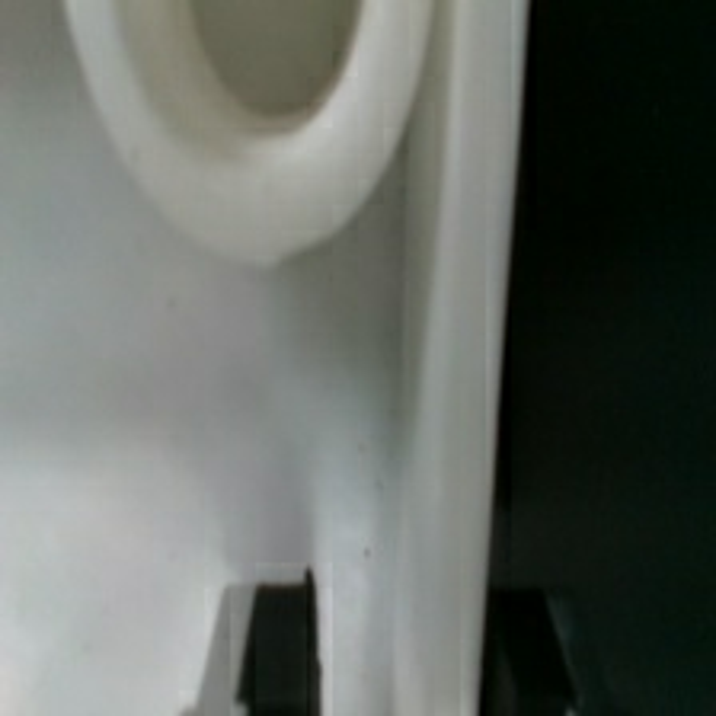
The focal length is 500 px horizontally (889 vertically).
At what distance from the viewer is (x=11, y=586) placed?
0.283 ft

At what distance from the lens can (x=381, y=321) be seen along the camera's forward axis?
0.08 meters

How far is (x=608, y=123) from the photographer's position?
0.07 meters

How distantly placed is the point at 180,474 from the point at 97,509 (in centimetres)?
1.4

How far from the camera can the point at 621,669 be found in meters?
0.09

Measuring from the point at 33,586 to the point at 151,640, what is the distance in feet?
0.07

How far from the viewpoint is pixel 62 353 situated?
80 mm

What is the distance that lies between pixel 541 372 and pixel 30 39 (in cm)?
8.1

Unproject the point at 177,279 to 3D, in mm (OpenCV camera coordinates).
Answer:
(-29, -6, 79)

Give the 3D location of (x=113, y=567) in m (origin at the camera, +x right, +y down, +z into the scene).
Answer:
(-0.043, 0.021, 0.088)

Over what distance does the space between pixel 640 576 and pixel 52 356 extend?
0.331 ft

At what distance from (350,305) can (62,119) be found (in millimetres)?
45

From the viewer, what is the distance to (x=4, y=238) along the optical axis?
0.247 feet

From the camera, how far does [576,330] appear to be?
81 millimetres

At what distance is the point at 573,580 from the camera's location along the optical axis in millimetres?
89

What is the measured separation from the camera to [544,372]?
0.08m

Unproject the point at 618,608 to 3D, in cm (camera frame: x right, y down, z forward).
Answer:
(4.6, 2.6, 9.1)

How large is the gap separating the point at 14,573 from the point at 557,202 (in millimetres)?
96
